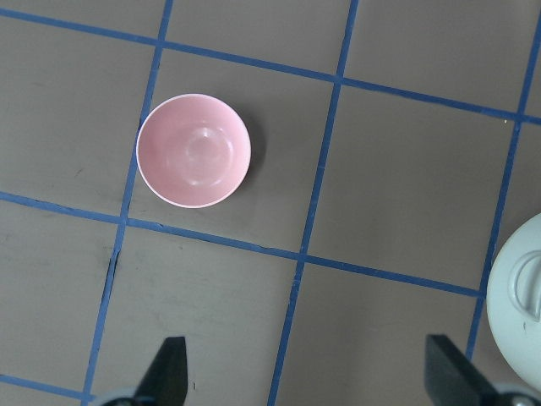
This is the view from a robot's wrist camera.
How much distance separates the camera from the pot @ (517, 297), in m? 0.481 meters.
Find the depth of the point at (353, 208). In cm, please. 51.3 centimeters.
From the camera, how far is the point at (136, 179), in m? 0.516 meters.
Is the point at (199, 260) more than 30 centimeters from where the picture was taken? Yes.
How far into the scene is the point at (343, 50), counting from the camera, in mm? 514 millimeters.
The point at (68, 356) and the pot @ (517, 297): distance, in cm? 58.1 centimeters.
